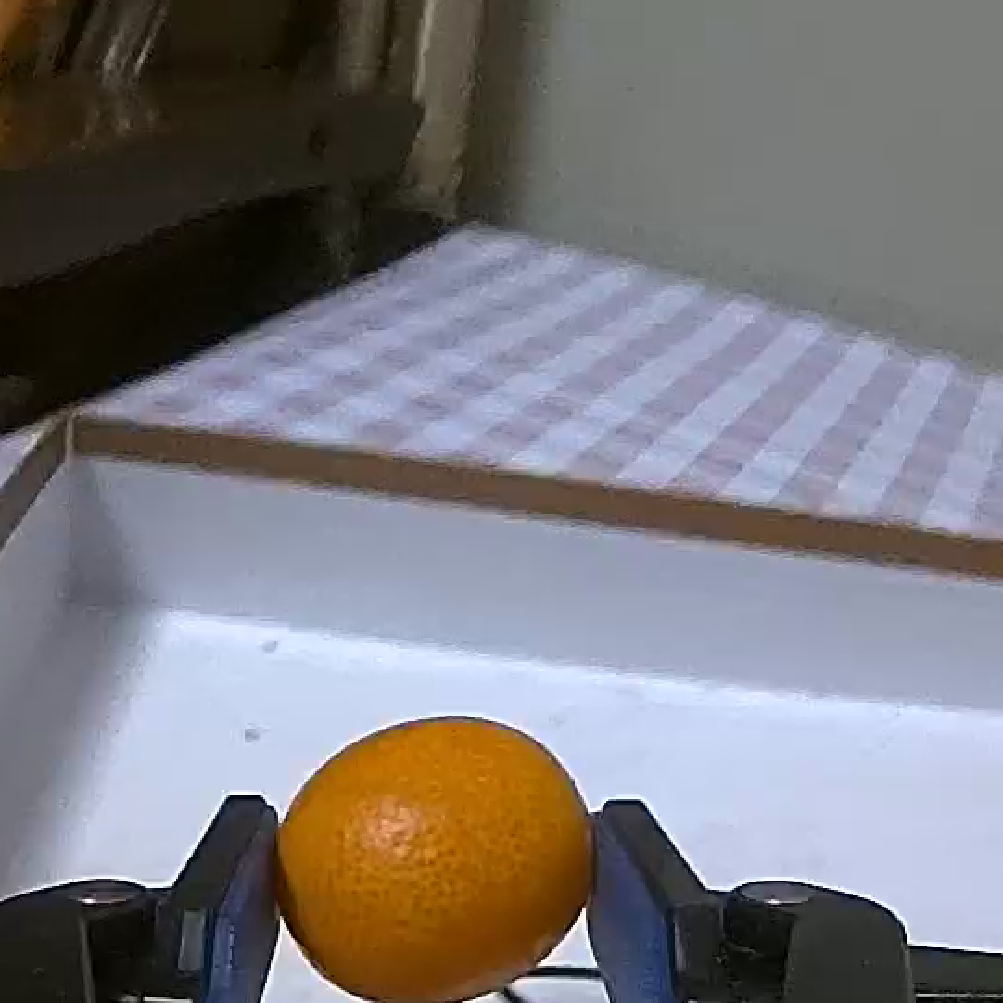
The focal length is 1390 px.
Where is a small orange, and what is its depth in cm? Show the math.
Position in the image: (432, 861)
Edges: (411, 724), (457, 1000)
Size in the image = sqrt((457 - 411)^2 + (1000 - 724)^2) = 280 px
Physical size: about 2.9 cm
Distance from the camera = focal length * physical size / size in the image = 1390 * 2.9 / 280 = 14.4 cm
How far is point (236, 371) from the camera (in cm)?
45.5
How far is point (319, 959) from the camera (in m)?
0.138
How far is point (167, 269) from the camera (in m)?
0.533
